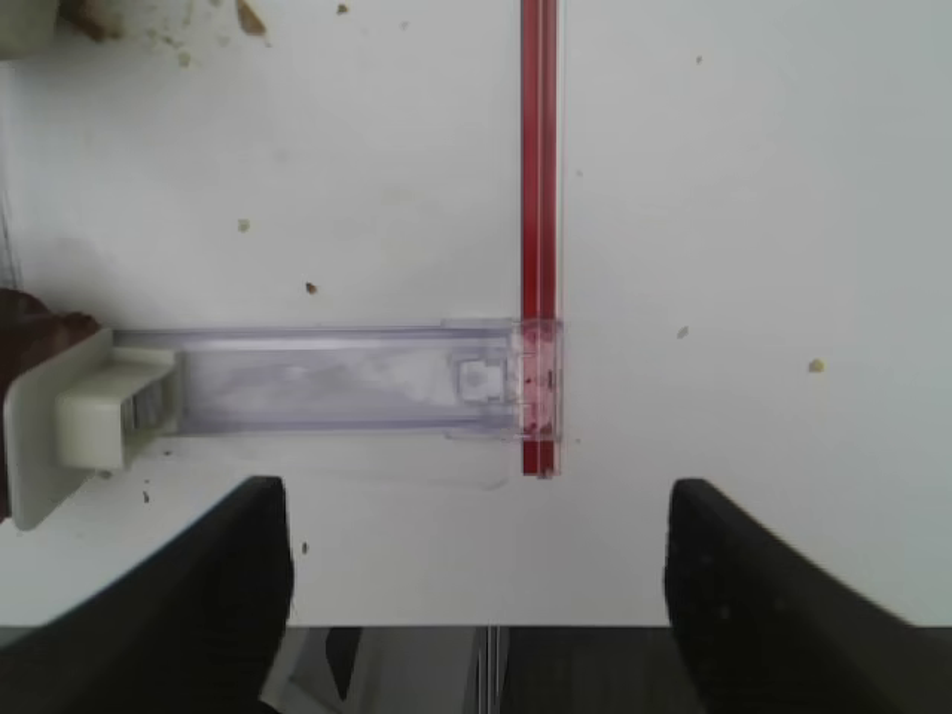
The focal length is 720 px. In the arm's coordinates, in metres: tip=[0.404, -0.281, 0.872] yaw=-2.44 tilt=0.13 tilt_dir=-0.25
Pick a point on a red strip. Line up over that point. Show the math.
Red strip: pixel (540, 274)
Where the gripper would land: (504, 347)
Error right in the image ~ 0.010 m
Error up in the image ~ 0.023 m
Image right, in the arm's axes = (cos(yaw), sin(yaw)) = (cos(-2.44), sin(-2.44)) = (-0.764, -0.645)
Image up, in the arm's axes = (-sin(yaw), cos(yaw)) = (0.645, -0.764)
Move = error right * image right + error up * image up = 0.010 * (-0.764, -0.645) + 0.023 * (0.645, -0.764) = (0.007, -0.024) m
Goal = tip + move = (0.404, -0.281) + (0.007, -0.024) = (0.411, -0.305) m
Length of the move = sqrt(0.007**2 + (-0.024)**2) = 0.025 m
Already lined up (within 0.02 m)? 0.025 >= 0.02, so no
